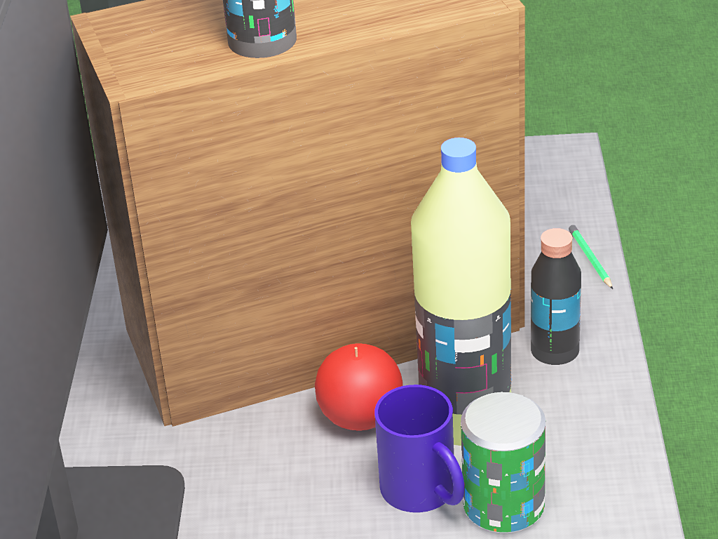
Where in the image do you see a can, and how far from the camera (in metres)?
[503, 462], 1.542 metres

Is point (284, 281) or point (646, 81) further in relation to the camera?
point (646, 81)

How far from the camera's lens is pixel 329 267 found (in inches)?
66.48

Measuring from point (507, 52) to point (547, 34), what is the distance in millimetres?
2126

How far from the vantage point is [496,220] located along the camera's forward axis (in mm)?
1560

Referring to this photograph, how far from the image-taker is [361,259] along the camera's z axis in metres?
1.70

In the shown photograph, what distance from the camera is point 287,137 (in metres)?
1.59

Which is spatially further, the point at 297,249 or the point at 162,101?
the point at 297,249

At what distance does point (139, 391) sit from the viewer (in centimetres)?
178.0

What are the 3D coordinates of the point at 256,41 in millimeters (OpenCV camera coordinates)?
(-89, -197, 1543)

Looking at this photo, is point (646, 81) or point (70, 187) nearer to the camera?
point (70, 187)

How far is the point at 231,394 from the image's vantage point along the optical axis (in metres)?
1.74

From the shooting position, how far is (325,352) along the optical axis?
174.9 cm

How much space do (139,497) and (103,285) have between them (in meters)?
0.34

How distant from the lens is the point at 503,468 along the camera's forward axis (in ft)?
5.08

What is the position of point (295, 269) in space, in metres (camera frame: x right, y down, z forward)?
(-0.060, 0.000, 1.677)

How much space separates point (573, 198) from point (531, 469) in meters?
0.51

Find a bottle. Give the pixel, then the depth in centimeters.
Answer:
(462, 283), 157.2 centimeters

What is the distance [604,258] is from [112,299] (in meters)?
0.53
